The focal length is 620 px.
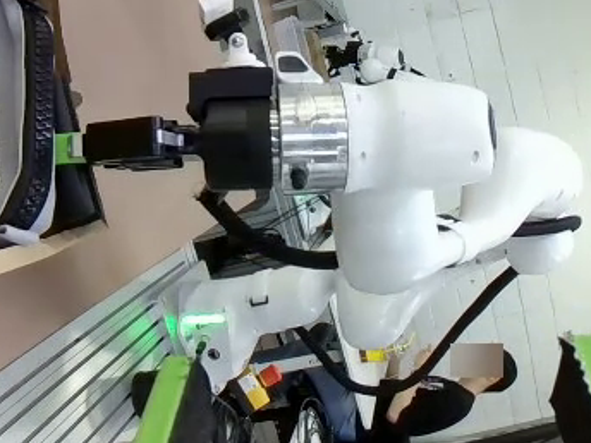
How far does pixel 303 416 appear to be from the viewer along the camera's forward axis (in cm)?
133.8

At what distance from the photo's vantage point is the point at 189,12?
1076mm

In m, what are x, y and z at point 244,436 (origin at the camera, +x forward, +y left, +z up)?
(1.207, 0.107, -0.434)

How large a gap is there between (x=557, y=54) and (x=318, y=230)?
1.800 m

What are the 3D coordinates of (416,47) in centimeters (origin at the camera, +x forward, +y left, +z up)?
(321.9, -64.4, 93.9)

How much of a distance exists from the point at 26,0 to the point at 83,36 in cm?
25.2

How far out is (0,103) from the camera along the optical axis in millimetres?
426

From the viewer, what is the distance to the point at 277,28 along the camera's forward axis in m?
2.101

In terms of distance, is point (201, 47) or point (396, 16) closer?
point (201, 47)

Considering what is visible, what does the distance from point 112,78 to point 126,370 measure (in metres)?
0.431

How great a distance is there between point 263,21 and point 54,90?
1.652m

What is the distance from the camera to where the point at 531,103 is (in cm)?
316.5

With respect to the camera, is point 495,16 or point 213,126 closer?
point 213,126

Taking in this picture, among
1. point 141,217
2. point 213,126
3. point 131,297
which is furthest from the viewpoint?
point 131,297

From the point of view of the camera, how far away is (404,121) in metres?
0.443

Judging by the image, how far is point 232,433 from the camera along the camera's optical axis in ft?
3.826

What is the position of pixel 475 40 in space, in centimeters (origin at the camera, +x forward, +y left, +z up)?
(314.6, -95.3, 97.3)

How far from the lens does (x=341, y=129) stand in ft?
1.447

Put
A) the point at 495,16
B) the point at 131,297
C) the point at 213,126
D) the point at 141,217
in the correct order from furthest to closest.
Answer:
the point at 495,16 > the point at 131,297 > the point at 141,217 > the point at 213,126

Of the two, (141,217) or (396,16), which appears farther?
(396,16)

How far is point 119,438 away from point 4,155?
0.554 m

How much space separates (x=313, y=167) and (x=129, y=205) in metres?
0.372

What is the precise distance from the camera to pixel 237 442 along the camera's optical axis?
46.14 inches
